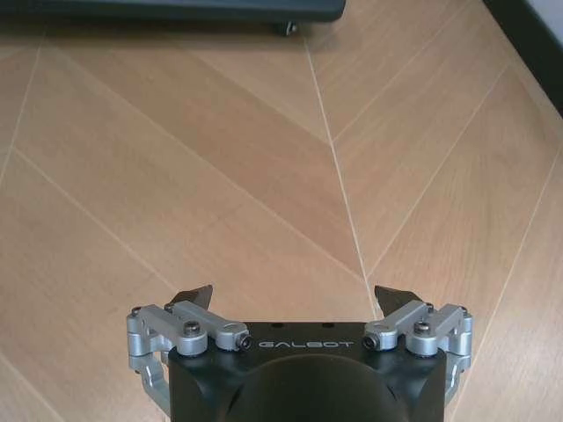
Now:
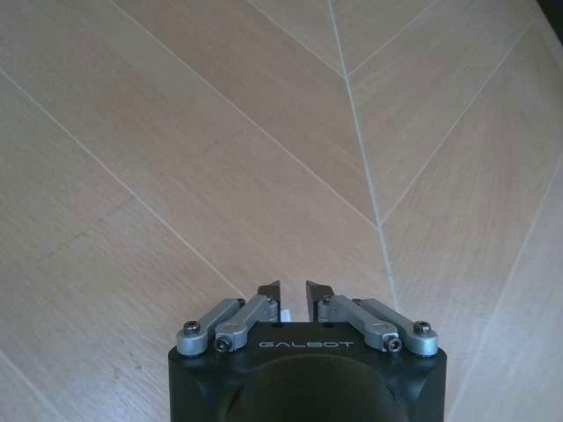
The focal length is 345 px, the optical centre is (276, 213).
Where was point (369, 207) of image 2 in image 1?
[355, 263]
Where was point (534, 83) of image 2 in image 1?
[512, 124]
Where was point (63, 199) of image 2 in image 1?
[98, 280]
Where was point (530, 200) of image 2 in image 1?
[510, 239]
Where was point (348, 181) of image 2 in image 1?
[336, 240]
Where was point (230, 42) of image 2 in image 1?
[227, 125]
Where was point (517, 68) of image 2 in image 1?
[494, 111]
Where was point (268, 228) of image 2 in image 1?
[267, 290]
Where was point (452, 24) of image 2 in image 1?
[429, 77]
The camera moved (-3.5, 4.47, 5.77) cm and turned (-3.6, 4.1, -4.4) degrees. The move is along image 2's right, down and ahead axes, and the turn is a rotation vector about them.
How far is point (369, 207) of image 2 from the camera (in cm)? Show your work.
Same point in image 1: (355, 263)
Lens distortion: small
Without the rotation = (355, 263) rotated by (3.6, -4.1, 4.4) degrees = (326, 245)
Shift in x = 326 - 369 = -43 px
Pixels from centre = 326 - 276 = 50 px
Depth = (focal length · move right - pixels from centre · move ahead) / shift = (345 · (-3.5) - 50 · 5.77) / (-43) = (-1207.5 - 288.5) / (-43) = -1496 / (-43) = 34.8 cm
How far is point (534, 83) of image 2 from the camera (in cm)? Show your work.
Same point in image 1: (512, 124)
Lens distortion: small
Without the rotation = (512, 124) rotated by (3.6, -4.1, 4.4) degrees = (487, 122)
Shift in x = 487 - 534 = -47 px
Pixels from centre = 487 - 276 = 211 px
Depth = (focal length · move right - pixels from centre · move ahead) / shift = (345 · (-3.5) - 211 · 5.77) / (-47) = (-1207.5 - 1217.47) / (-47) = -2424.97 / (-47) = 51.6 cm
